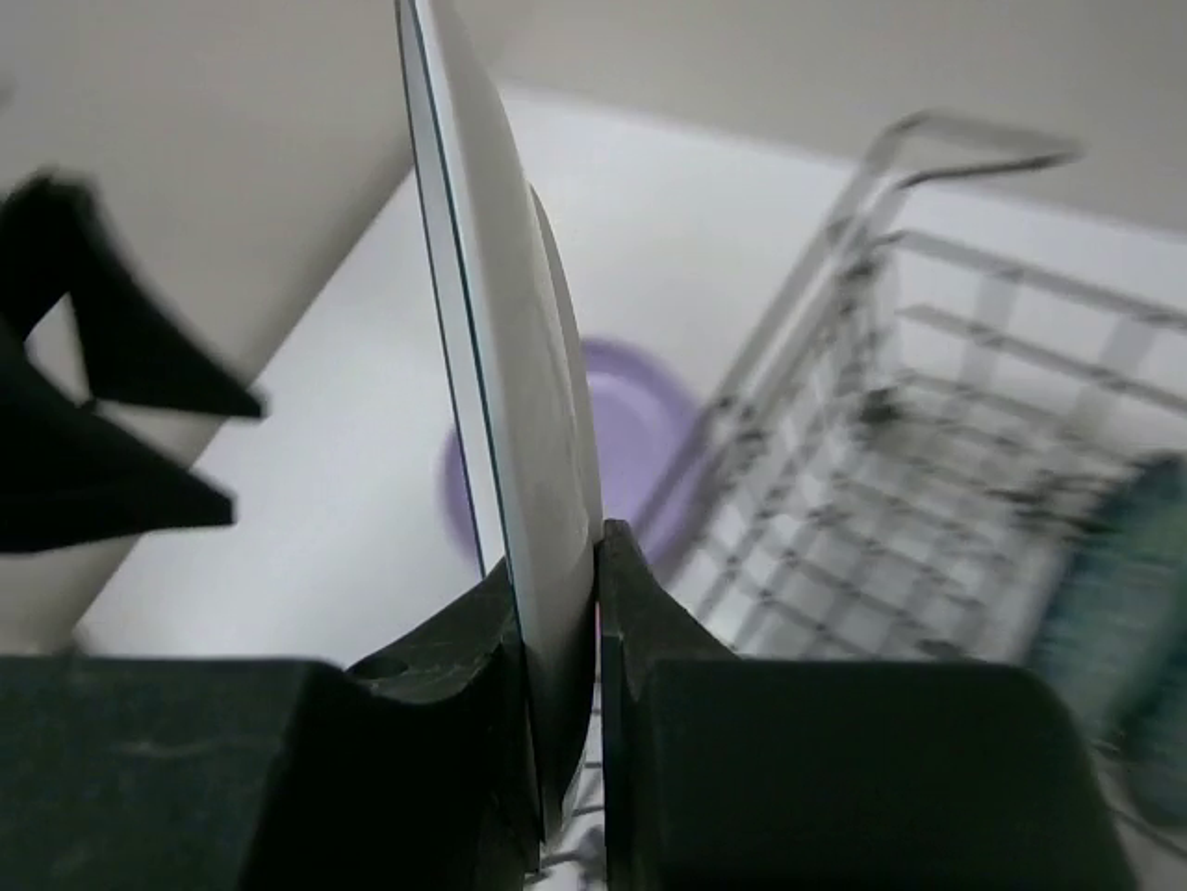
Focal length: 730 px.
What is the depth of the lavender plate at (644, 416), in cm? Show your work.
Actual size ≈ 16.3 cm
Edges: (637, 351), (665, 564)
Size in the image = √((665 − 637)² + (564 − 351)²) = 215 px
Distance from the camera = focal length × actual size / size in the image = 730 × 16.3 / 215 = 55.3 cm
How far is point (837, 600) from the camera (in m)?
0.46
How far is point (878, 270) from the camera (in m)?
0.55
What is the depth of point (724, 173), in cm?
63.6
